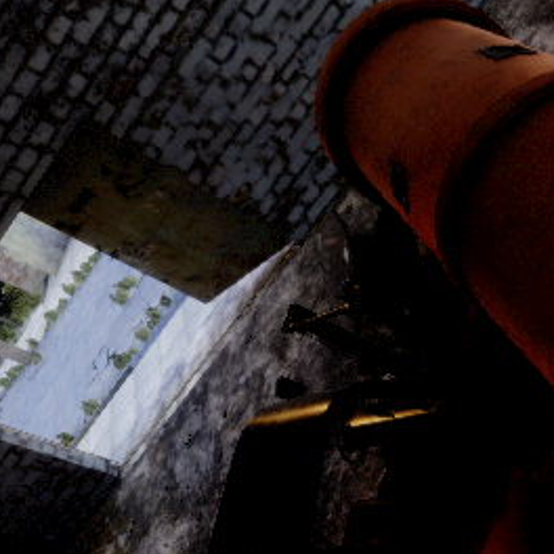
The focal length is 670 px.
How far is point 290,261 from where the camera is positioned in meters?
11.4

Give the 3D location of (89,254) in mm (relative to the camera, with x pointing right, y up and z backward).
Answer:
(-6732, 843, -25930)

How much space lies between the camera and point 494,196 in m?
4.39

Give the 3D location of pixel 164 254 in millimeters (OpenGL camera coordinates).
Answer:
(-1911, 405, -12333)

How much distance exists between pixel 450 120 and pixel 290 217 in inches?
233

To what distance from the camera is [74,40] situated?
9161 mm

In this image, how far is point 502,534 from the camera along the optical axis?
16.5ft

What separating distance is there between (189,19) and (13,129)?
280 centimetres

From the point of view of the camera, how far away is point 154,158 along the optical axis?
10107 mm

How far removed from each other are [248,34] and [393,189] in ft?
14.8

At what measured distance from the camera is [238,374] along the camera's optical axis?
10954 millimetres

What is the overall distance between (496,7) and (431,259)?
14.1 ft

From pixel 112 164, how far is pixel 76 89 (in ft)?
4.88

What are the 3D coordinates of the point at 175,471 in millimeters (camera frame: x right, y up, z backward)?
(-1581, -3173, -11382)

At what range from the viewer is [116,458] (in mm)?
14661

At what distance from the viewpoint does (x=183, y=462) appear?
11.3 meters

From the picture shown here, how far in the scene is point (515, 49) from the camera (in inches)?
216
